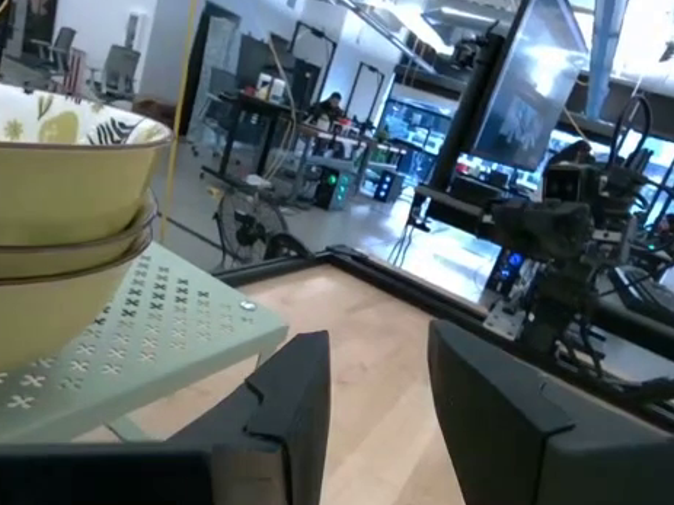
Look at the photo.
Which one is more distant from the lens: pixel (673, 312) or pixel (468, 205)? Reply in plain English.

Comparing pixel (468, 205) and pixel (673, 312), the more distant object is pixel (468, 205).

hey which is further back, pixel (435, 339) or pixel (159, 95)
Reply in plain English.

Looking at pixel (435, 339) and pixel (159, 95), the one further back is pixel (159, 95).

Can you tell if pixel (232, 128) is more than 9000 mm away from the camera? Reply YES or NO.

NO

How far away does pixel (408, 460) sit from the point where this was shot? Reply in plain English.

The distance between the lens and pixel (408, 460) is 396 mm.

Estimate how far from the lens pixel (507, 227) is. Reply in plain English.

From the look of it, pixel (507, 227) is 562 mm from the camera.

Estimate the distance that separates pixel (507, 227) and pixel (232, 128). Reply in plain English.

The Euclidean distance from pixel (507, 227) to pixel (232, 128) measures 3958 mm.

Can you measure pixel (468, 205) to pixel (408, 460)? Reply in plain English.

Taking depth into account, pixel (468, 205) and pixel (408, 460) are 791 mm apart.

